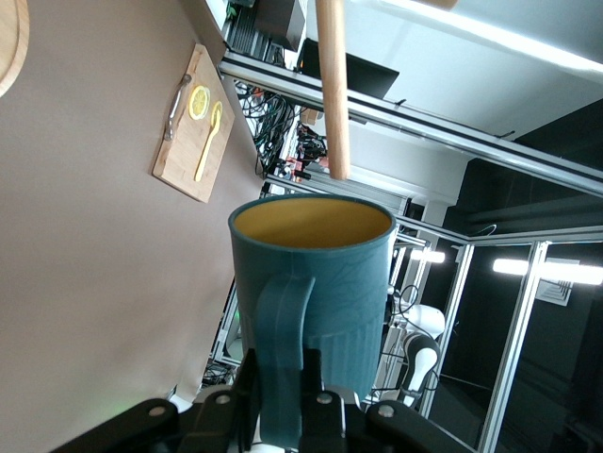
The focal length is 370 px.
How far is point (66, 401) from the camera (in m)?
0.548
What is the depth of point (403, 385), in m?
1.189
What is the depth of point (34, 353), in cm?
43.8
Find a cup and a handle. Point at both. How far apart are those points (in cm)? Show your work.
Cup: at (313, 254), depth ≈ 14.1 cm
Handle: at (332, 23), depth ≈ 13.6 cm
Difference across the image ≈ 8.7 cm
Depth difference = 14.1 − 13.6 = 0.5 cm
Straight-line distance = √(difference across the image² + depth difference²) = √(8.7² + 0.5²) = 8.7 cm
